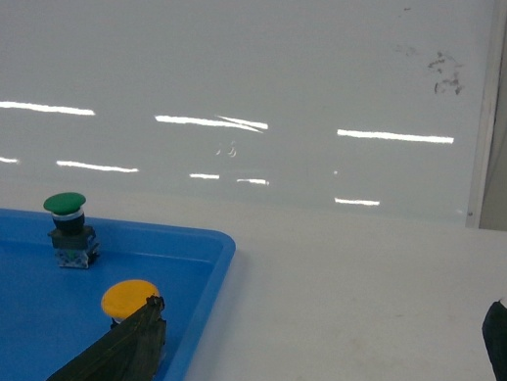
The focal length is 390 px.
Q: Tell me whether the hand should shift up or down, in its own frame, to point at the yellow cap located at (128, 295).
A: Down.
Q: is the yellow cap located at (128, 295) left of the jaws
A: Yes
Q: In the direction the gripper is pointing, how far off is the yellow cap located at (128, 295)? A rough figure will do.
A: About 14 centimeters.
